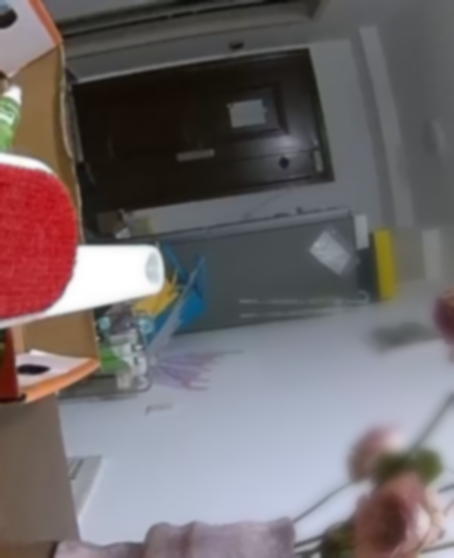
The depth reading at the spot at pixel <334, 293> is 3.15 m.
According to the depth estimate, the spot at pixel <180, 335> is 3.06 m from the camera.
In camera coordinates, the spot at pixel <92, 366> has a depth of 0.48 m.
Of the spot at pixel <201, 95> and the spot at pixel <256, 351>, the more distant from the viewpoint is the spot at pixel <201, 95>.
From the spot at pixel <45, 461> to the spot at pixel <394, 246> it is 3.62 m.
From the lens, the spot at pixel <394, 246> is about 3.86 m away.
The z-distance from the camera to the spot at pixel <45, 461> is 0.53 m.
